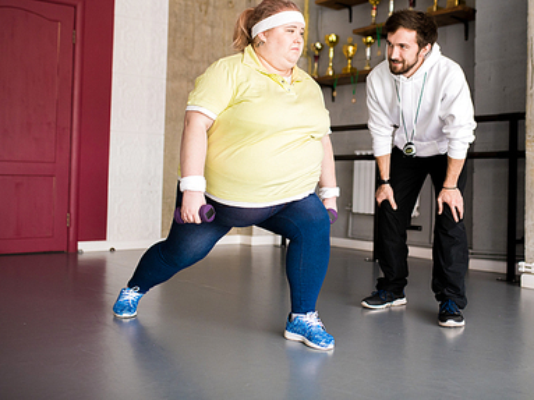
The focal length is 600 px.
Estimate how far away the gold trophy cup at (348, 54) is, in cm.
580.3
